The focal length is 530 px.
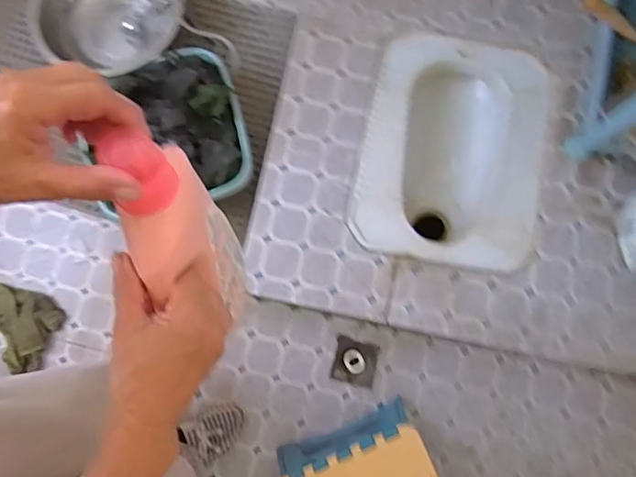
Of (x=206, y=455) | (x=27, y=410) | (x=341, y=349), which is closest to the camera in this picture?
(x=27, y=410)

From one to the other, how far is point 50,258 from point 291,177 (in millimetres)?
572

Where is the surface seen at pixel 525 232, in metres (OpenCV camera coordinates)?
(0.414, -0.012, 1.060)

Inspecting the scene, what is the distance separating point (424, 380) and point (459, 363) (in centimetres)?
8.4

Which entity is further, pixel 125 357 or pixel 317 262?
pixel 317 262

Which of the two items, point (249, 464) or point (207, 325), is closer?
point (207, 325)

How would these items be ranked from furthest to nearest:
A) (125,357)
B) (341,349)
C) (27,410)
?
(341,349) > (27,410) > (125,357)

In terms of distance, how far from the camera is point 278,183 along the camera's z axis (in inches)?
42.64

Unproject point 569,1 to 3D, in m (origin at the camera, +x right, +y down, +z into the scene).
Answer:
(0.541, -0.510, 1.142)

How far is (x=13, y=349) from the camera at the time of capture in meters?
1.128

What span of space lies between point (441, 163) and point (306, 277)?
40.0 cm

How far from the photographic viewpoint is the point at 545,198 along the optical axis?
1112 mm

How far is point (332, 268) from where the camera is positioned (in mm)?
1054

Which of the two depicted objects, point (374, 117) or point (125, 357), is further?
point (374, 117)

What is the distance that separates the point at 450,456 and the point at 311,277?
0.482m

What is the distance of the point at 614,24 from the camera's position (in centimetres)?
111.9

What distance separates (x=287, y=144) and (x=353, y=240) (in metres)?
0.243

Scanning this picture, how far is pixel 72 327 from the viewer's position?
1.145 meters

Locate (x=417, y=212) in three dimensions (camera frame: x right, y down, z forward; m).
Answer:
(0.222, -0.059, 1.189)

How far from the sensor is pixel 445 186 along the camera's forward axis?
1168 mm

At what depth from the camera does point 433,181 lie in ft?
3.858

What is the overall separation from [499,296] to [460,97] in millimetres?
438

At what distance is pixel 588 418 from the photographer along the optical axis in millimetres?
1105
